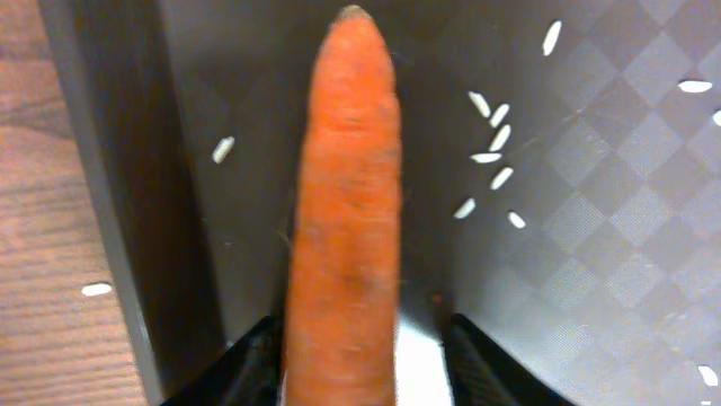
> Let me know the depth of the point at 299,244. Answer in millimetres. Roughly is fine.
Roughly 76 millimeters from the viewpoint.
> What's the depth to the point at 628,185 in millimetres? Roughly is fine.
About 89 millimeters.
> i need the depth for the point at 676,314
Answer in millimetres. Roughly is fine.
It's about 99 millimeters away.
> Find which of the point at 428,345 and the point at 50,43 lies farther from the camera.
That's the point at 428,345.
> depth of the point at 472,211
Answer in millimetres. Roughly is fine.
Looks like 89 millimeters.
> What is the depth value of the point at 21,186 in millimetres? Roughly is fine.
Roughly 86 millimeters.
